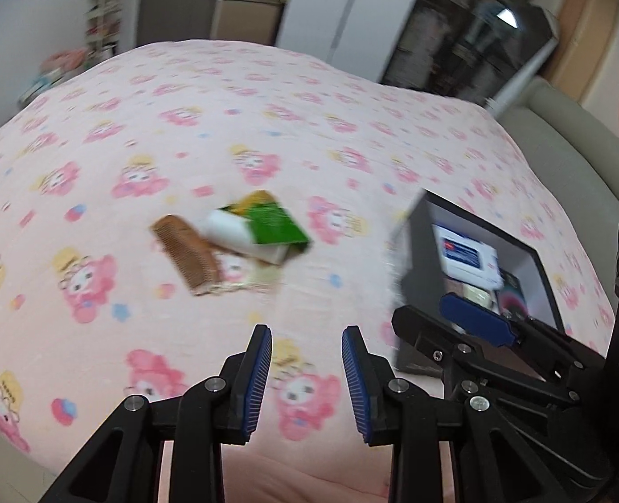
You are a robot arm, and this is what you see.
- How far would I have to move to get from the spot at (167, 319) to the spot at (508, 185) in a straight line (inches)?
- 36.8 in
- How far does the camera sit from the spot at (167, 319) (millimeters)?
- 254 mm
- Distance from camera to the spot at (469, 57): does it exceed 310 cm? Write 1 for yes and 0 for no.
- 0
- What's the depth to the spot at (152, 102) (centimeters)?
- 49.5 cm
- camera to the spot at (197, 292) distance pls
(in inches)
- 11.3 in
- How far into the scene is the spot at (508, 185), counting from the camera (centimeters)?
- 68.2 cm
